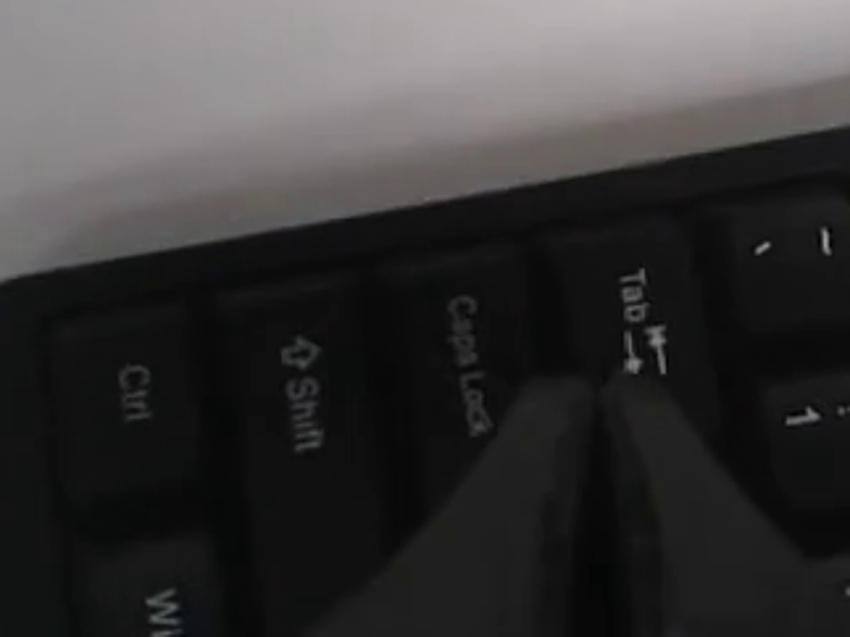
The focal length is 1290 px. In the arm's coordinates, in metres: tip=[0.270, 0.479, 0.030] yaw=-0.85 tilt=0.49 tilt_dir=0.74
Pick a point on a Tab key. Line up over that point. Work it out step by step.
Tab key: at (638, 306)
Spot straight below the gripper: (586, 485)
Error right in the picture: about 0.005 m
Error up in the picture: about 0.022 m
Picture right, in the arm's axes = (cos(yaw), sin(yaw)) = (cos(-0.85), sin(-0.85)) = (0.660, -0.751)
Picture up, in the arm's axes = (-sin(yaw), cos(yaw)) = (0.751, 0.660)
Move = error right * picture right + error up * picture up = 0.005 * (0.660, -0.751) + 0.022 * (0.751, 0.660) = (0.020, 0.011) m
Goal = tip + move = (0.270, 0.479) + (0.020, 0.011) = (0.290, 0.490) m
Distance to move = sqrt(0.020^2 + 0.011^2) = 0.023 m
Already lined up (within 0.02 m)? 0.023 >= 0.02, so no
